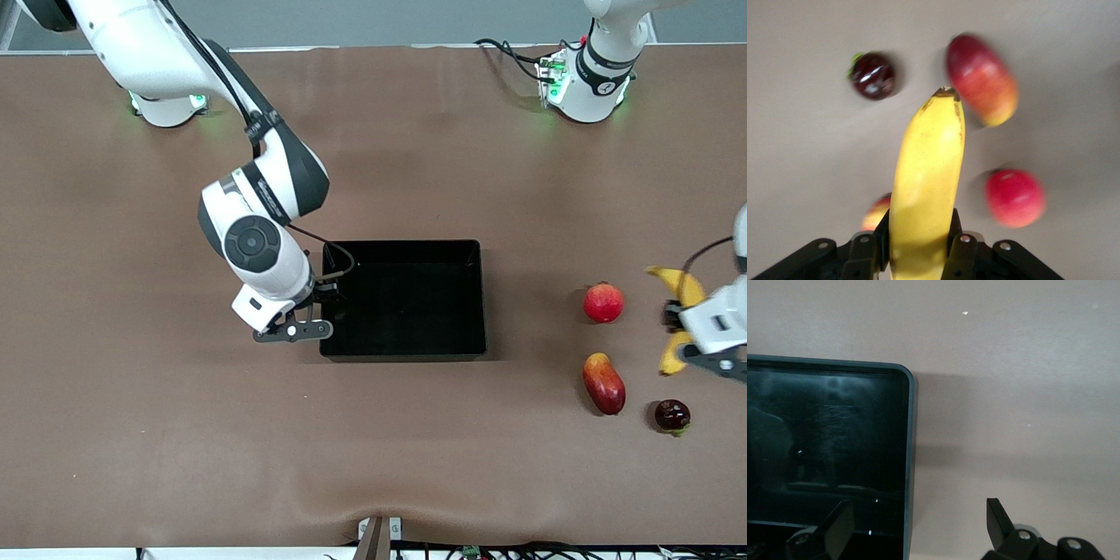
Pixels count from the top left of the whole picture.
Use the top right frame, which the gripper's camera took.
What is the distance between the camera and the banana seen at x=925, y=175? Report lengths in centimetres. 11.6 cm.
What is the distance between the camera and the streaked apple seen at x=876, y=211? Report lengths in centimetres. 32.2 cm.
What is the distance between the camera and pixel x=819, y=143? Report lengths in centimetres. 35.3 cm.
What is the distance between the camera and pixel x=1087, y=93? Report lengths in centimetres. 31.0 cm.
